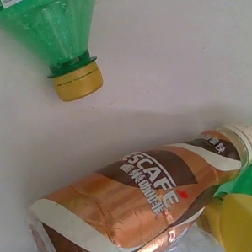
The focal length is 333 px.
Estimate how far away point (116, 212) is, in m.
0.166
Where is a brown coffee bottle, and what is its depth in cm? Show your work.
Pixel: (127, 198)
Endpoints: (128, 154), (172, 243)
Span in the image = √((172 - 128)² + (243 - 154)²) = 99 px
Actual span ≈ 5.3 cm
Depth = focal length × actual span / span in the image = 333 × 5.3 / 99 = 17.8 cm
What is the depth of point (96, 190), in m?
0.172
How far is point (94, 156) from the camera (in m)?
0.224
